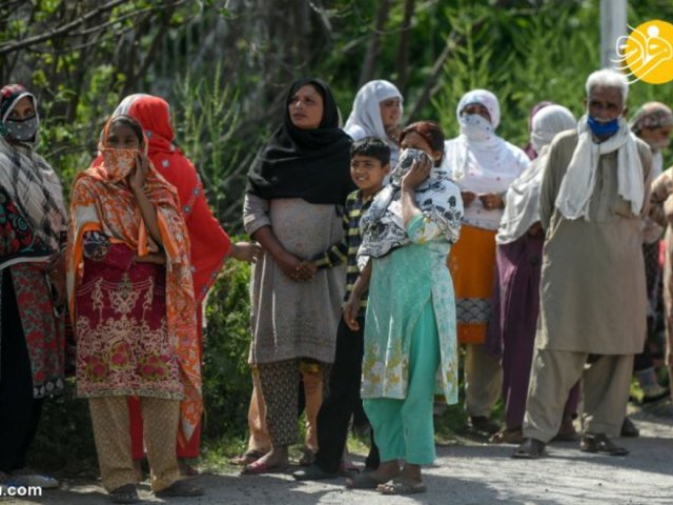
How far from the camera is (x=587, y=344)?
1703 centimetres

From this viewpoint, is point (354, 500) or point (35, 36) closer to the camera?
point (354, 500)

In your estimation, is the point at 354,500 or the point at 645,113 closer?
the point at 354,500

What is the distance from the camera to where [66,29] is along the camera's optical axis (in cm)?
1784

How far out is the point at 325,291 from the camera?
1551 centimetres

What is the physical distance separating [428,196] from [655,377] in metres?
7.16

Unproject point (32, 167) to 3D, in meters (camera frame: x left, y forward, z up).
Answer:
(1.41, 14.26, 0.39)

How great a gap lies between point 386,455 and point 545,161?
393cm

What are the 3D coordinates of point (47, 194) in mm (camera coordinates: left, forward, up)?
(1345, 14302, 272)

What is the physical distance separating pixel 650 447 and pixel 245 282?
2.60 meters

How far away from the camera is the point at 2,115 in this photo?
1409cm

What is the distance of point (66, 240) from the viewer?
14.4 m

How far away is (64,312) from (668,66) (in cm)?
643

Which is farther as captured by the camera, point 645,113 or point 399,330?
point 645,113

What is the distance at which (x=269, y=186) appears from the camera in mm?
15562

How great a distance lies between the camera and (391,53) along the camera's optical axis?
35439mm

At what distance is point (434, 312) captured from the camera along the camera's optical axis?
14.0m

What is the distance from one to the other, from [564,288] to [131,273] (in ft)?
13.0

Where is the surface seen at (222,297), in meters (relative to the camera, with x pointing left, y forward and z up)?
(0.67, 18.06, -0.26)

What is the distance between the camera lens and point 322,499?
45.9ft

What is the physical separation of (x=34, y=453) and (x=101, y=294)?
1.80m
